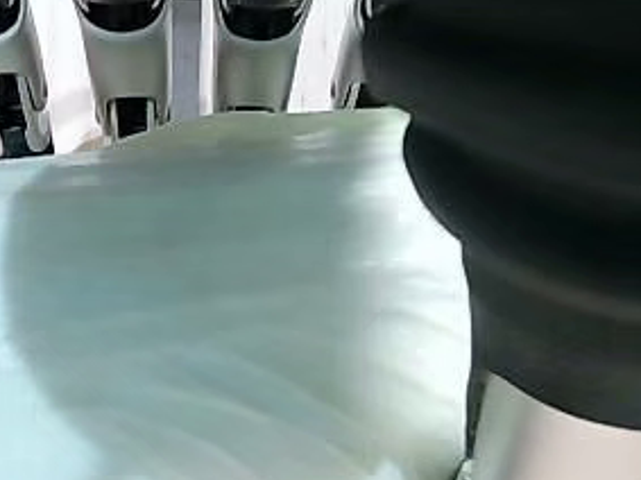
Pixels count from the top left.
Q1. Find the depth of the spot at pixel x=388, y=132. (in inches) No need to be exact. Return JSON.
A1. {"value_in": 4}

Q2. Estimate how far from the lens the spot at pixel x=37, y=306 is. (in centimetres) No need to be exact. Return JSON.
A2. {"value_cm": 10}

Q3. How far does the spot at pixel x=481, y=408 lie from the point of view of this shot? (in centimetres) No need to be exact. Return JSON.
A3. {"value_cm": 8}

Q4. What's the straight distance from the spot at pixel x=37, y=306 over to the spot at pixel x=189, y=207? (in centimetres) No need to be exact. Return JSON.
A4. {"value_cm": 3}

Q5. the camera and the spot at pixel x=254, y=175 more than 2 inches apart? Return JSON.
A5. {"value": true}

